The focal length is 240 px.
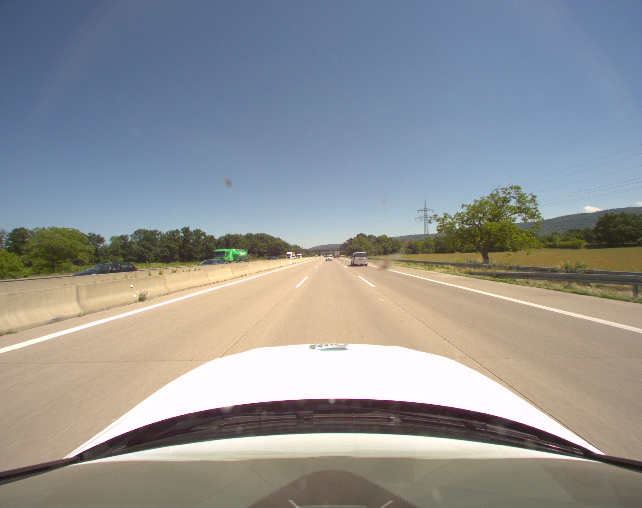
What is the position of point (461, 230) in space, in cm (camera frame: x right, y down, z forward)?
(1796, -282, 3164)

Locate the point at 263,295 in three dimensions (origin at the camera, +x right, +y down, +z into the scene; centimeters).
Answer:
(-243, 166, 938)

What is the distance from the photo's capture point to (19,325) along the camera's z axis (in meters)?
5.20

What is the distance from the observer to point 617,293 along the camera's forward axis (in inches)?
331

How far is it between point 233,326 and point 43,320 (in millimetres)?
4625

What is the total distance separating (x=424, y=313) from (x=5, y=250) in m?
37.6

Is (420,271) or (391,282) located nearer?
(391,282)

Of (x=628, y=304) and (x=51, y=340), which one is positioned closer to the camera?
(x=51, y=340)

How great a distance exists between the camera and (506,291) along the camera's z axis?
31.1 ft

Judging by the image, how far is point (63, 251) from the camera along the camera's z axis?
2136 inches

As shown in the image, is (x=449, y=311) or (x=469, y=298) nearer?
(x=449, y=311)

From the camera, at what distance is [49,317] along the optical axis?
5.80 meters

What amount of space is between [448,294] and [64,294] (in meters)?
11.7

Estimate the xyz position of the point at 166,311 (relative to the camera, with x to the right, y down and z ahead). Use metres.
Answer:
(-4.55, 1.68, 6.88)

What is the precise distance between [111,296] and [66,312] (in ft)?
4.69

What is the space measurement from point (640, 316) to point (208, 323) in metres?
9.93

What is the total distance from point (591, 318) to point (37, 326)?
12.7m

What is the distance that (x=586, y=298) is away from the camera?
7884 mm

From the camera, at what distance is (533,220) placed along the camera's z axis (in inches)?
1083

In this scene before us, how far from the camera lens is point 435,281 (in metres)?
13.0

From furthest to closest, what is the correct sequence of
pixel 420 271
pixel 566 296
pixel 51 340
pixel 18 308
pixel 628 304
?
1. pixel 420 271
2. pixel 566 296
3. pixel 628 304
4. pixel 18 308
5. pixel 51 340

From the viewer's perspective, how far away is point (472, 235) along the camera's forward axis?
29.9 meters

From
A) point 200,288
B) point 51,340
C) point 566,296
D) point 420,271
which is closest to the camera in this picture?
point 51,340
